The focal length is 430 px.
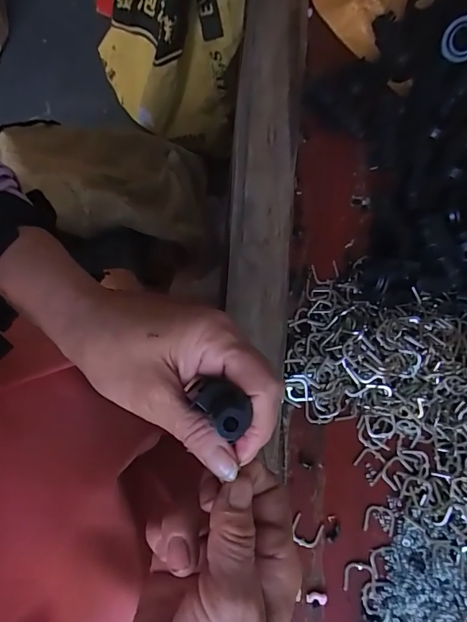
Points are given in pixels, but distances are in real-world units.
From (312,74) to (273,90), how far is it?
0.046 meters

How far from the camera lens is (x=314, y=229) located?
33.2cm

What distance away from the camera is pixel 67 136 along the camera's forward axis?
635 mm

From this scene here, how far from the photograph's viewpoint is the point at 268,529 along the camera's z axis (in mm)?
190

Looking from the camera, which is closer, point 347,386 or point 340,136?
point 347,386

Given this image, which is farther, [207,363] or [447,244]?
[447,244]

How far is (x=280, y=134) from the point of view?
327mm

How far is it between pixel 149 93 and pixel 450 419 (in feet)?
3.442

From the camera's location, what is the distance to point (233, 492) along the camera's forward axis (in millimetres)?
184

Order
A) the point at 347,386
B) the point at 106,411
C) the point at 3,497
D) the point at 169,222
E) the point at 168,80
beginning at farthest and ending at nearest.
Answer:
the point at 168,80 → the point at 169,222 → the point at 106,411 → the point at 347,386 → the point at 3,497

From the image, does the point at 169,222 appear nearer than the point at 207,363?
No

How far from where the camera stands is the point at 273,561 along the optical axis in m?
0.181

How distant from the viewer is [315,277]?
31.5 cm

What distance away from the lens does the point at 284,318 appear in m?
0.290

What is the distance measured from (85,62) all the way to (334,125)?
1.187 meters

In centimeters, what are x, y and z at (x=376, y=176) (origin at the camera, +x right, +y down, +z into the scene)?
(10.6, -9.9, 33.7)

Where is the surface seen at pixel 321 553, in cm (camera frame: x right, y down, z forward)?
(5.5, 15.2, 26.3)

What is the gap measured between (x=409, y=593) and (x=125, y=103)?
47.06 inches

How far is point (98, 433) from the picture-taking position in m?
0.302

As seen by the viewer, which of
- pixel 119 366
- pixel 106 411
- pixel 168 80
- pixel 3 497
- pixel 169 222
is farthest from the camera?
pixel 168 80

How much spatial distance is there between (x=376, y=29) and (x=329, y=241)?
7.19 inches

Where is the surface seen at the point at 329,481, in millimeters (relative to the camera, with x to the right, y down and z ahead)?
(62, 111, 276)

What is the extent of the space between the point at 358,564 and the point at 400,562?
2.5 centimetres
